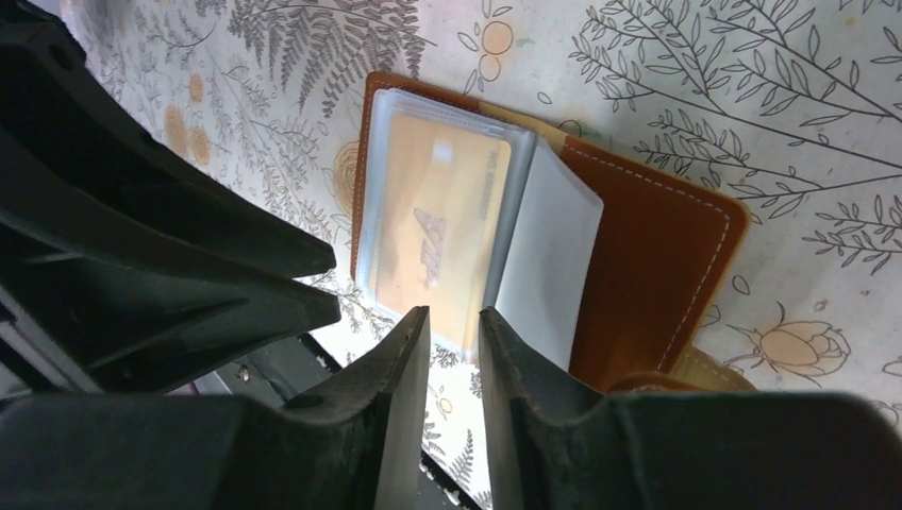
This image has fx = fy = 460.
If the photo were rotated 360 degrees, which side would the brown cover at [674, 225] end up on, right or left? Right.
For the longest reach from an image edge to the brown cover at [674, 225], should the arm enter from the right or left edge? Left.
